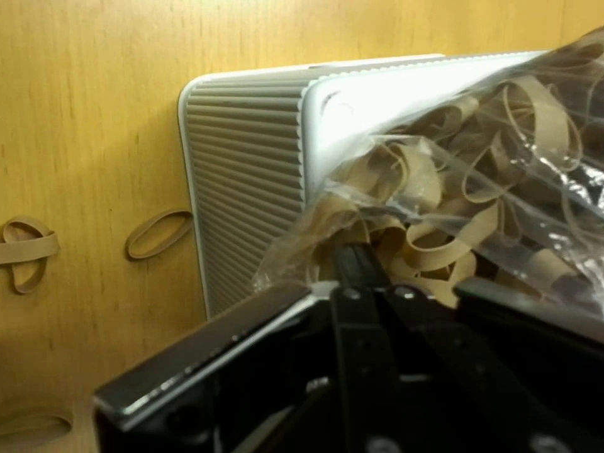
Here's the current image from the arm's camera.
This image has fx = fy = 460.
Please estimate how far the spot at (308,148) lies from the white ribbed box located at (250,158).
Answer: 0.056 m
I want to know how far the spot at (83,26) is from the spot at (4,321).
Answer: 0.203 m
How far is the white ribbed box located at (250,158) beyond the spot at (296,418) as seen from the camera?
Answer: 0.169 m
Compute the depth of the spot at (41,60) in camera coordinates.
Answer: 0.282 m
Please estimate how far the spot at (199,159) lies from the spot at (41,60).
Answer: 0.116 m
